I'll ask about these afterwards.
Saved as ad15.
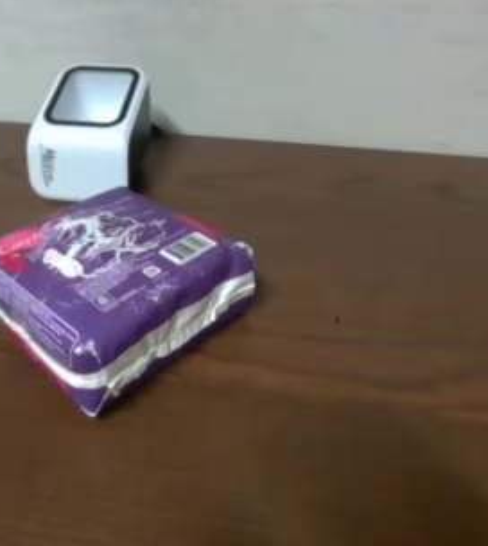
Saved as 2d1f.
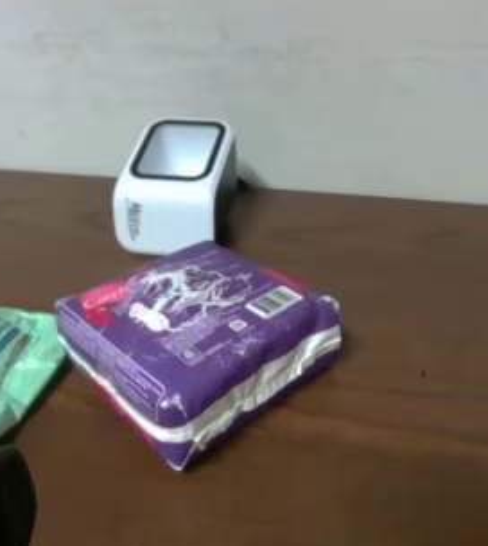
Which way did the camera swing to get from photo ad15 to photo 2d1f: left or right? left
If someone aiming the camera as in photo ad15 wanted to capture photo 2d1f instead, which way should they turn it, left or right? left
